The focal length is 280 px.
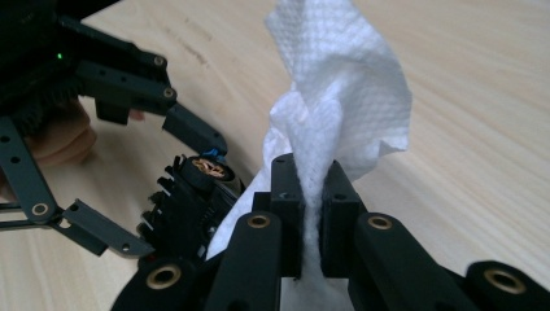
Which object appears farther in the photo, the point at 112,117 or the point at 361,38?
the point at 112,117

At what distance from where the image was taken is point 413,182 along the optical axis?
0.17 meters

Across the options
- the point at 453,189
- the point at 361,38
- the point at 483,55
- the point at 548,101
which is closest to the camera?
the point at 361,38

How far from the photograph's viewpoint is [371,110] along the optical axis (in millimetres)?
96

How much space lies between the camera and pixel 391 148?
10.1cm

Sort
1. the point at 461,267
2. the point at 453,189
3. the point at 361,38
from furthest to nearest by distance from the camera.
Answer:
the point at 453,189 > the point at 461,267 > the point at 361,38

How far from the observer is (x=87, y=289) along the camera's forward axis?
0.552 ft

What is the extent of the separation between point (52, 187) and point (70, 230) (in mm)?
127

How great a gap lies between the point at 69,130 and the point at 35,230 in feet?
0.27

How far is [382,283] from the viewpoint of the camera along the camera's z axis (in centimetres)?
5.2

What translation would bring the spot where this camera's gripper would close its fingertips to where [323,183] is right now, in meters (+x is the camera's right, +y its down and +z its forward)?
(0.006, 0.002, -0.030)

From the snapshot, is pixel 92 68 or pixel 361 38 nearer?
pixel 361 38

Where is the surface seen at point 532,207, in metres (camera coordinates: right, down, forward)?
(0.144, 0.030, 0.157)

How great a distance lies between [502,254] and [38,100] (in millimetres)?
250

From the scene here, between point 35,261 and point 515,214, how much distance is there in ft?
0.96

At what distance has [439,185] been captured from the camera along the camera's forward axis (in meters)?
0.17

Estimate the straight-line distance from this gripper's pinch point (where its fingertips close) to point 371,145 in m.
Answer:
0.03

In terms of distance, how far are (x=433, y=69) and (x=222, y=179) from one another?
0.630 feet

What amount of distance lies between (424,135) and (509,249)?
8.0cm

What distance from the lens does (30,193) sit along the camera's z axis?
11.7 cm

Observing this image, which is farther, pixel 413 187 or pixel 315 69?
pixel 413 187

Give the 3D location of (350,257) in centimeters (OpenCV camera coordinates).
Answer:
(2.0, 2.6, 7.3)

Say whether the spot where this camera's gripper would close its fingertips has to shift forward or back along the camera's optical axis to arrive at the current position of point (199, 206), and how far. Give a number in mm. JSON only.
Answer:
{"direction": "forward", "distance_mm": 23}

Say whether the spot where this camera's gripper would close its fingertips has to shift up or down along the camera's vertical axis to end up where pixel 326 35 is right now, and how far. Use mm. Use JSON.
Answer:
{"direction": "up", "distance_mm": 43}

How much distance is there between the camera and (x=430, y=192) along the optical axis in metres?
0.17

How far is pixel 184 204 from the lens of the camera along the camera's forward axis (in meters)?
0.14

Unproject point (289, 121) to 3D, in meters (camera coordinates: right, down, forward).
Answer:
(0.005, -0.011, 0.094)
